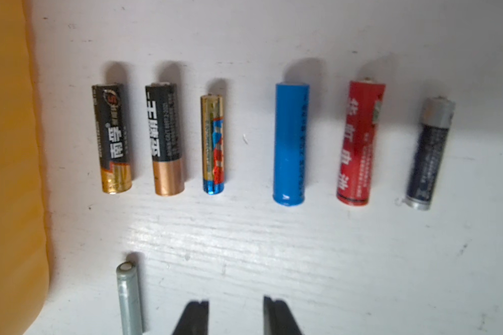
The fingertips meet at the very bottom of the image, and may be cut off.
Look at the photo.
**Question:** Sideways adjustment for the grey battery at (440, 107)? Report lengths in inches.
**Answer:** right 3.1 in

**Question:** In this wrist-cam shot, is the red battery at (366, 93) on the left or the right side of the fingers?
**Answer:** right

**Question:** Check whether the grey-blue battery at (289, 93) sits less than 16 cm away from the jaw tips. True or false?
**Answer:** true

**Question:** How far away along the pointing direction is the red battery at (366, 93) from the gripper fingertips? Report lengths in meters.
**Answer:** 0.058 m

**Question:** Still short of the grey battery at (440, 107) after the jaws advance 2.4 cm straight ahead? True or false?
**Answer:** true

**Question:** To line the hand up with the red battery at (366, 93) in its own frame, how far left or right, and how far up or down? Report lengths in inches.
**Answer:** right 2.0 in; up 1.6 in

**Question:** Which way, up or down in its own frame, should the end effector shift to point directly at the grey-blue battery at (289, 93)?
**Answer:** up

